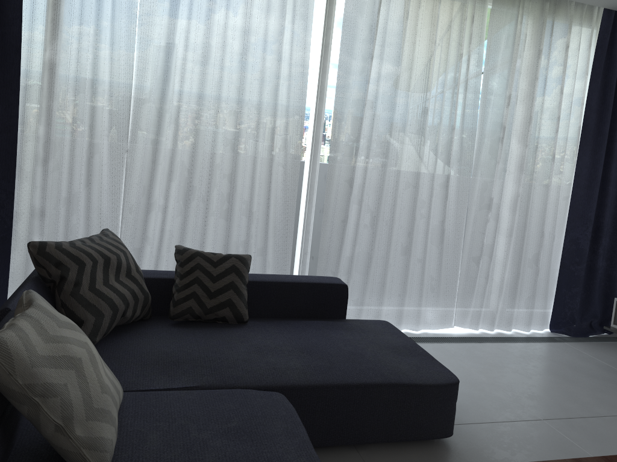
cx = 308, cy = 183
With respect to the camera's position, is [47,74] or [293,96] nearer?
[47,74]

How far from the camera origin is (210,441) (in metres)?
1.62

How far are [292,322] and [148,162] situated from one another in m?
1.35

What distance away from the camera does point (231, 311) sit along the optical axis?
8.74ft

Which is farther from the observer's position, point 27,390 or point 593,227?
point 593,227

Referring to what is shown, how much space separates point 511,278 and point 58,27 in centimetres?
358

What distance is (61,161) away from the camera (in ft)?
10.6

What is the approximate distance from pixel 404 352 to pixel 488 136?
6.57 feet

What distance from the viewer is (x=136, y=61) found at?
3.25 m

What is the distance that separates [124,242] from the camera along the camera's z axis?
3329 mm

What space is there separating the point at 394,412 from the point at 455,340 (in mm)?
1703

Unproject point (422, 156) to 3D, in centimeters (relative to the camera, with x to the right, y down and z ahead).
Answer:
(80, -19, 374)

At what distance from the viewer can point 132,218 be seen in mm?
3348

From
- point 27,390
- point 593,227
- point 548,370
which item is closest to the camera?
point 27,390

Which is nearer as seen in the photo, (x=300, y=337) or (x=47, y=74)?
(x=300, y=337)

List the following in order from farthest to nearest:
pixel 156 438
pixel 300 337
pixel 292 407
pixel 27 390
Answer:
1. pixel 300 337
2. pixel 292 407
3. pixel 156 438
4. pixel 27 390

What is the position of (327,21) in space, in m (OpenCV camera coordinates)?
(0.13, -1.11, 3.64)

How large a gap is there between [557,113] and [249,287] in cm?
271

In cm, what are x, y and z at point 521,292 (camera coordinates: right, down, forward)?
(167, 85, 416)

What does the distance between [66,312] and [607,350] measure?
3719mm

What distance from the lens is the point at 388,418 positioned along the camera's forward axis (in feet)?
7.39

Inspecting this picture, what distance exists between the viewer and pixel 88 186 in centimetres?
320

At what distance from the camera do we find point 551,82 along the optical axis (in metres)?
4.06
